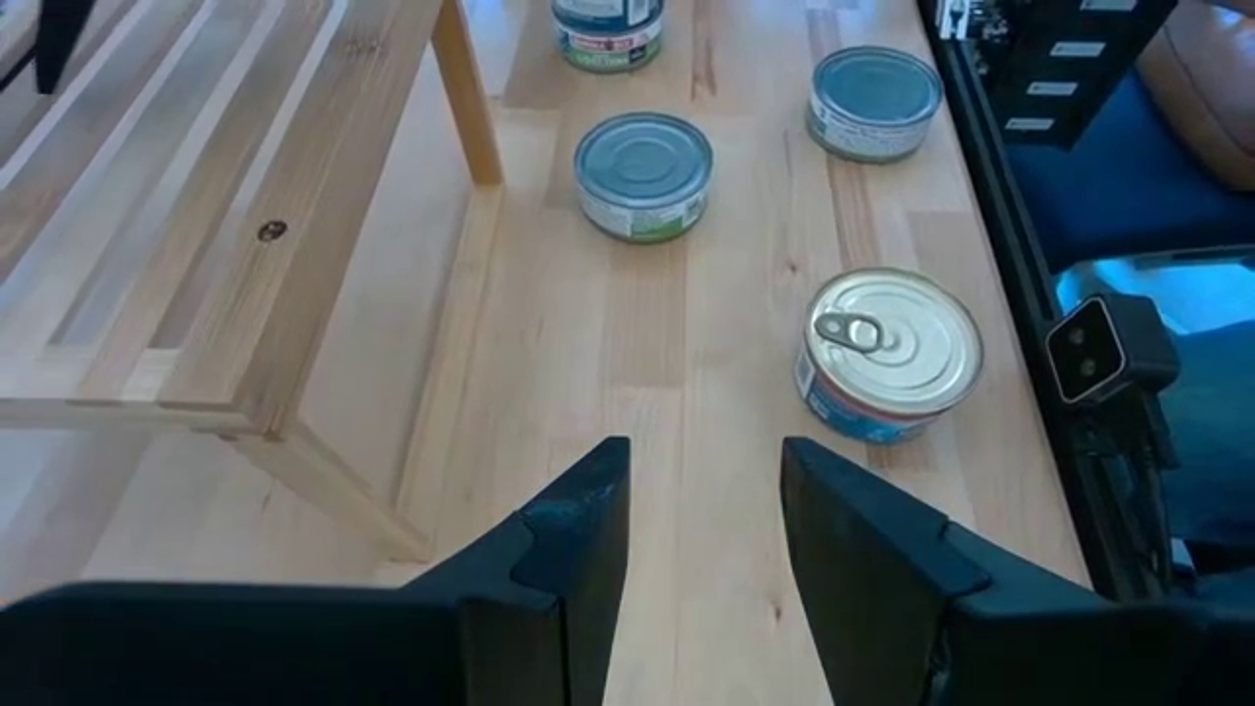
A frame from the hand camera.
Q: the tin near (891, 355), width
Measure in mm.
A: 81 mm
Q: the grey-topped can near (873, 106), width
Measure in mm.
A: 78 mm
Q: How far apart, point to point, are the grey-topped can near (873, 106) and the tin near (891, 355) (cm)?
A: 20.0 cm
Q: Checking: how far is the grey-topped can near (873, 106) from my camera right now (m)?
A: 0.415 m
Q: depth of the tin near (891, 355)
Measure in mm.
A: 306 mm
